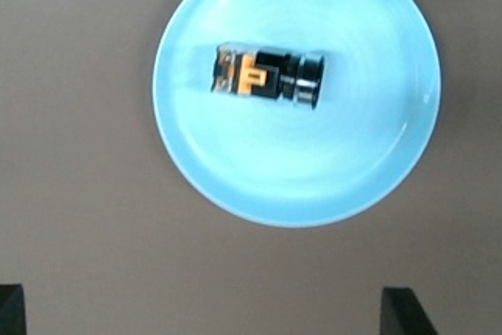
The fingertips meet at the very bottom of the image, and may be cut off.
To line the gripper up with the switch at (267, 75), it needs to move 3 centimetres right.
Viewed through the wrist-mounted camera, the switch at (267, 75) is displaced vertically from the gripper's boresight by 5 centimetres up.
